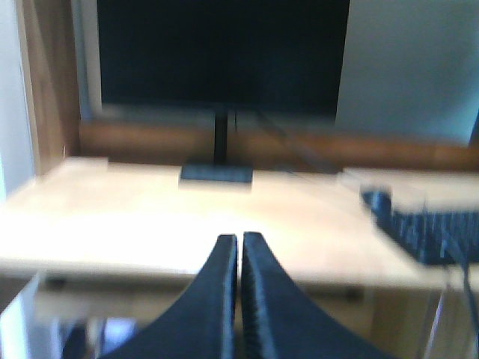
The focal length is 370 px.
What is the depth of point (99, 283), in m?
0.591
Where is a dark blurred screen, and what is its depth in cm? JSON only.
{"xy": [217, 53], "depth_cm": 86.2}
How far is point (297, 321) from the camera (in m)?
0.070
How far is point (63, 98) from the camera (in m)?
0.926
